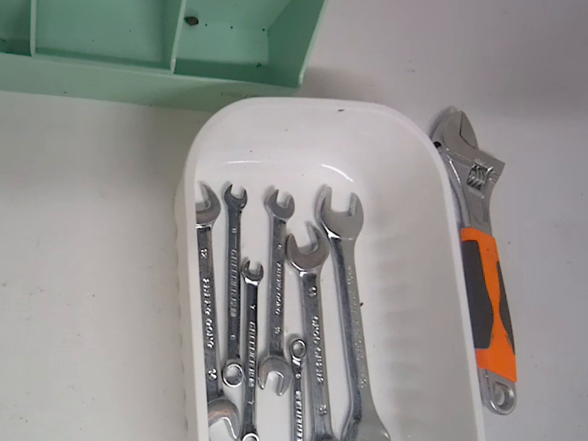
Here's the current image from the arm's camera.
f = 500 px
Input: How far from point (386, 18) is point (455, 424)? Report lengths in inches. Roughly is fine. Tell me briefly.
Output: Straight line: 11 in.
Input: From the camera's point of view, is point (486, 380) or point (175, 374) farther away? Answer in a sentence.
Output: Point (486, 380) lies farther out.
Input: Depth-wise, how much farther is point (512, 62) than point (402, 268)? Report lengths in inches. Roughly is fine. Tell me briefly.
Output: 4 in more distance.
